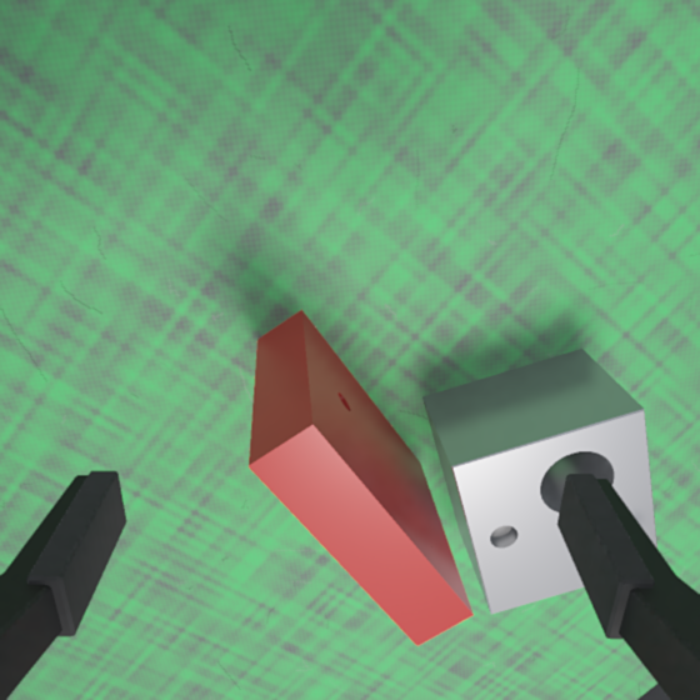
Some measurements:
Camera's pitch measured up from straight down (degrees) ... 26
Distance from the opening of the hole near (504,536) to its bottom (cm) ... 0.6
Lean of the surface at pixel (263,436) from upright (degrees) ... 0
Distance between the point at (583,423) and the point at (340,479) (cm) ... 9.1
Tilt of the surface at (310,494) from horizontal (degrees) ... 0
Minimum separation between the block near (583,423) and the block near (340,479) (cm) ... 0.8
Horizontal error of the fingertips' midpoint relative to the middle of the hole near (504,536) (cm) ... 9.7
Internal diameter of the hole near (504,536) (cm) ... 1.0
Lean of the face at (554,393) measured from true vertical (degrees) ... 0
